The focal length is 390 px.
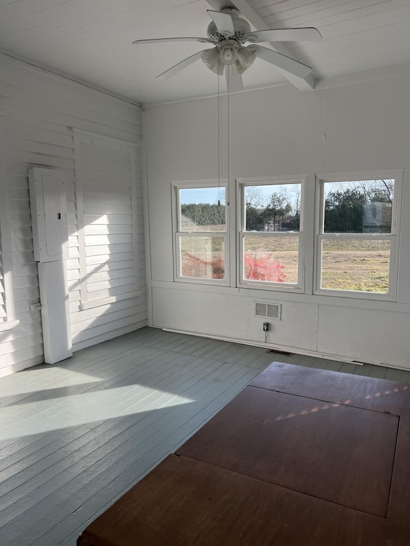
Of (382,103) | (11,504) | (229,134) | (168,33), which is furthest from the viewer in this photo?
(229,134)

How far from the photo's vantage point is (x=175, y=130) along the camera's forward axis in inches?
197

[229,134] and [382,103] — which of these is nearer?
[382,103]

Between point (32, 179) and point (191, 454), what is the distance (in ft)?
10.7

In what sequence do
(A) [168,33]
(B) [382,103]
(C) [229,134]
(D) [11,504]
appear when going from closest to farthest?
(D) [11,504] < (A) [168,33] < (B) [382,103] < (C) [229,134]

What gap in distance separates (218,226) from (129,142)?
5.21 feet

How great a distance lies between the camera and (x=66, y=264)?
4.34 metres

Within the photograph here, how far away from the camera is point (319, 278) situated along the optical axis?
4328mm

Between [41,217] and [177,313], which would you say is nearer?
[41,217]

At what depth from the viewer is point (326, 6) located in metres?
2.69

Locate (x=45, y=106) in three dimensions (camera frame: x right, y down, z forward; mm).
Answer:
(-1630, -1698, 4004)

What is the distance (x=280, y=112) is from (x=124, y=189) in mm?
2123

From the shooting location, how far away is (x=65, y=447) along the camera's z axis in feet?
8.66

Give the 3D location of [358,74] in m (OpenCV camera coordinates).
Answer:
(1.51, -1.96, 3.88)

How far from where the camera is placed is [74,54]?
3598mm

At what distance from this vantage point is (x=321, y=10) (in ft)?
9.02

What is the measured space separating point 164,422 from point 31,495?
1.02 metres

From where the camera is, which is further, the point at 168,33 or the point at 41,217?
the point at 41,217

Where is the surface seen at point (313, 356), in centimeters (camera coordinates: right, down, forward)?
(121, 93, 436)

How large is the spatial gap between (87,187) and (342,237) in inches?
114

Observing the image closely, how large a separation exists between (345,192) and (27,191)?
323 cm

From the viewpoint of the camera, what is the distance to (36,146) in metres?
3.95

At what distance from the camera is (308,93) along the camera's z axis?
415 cm
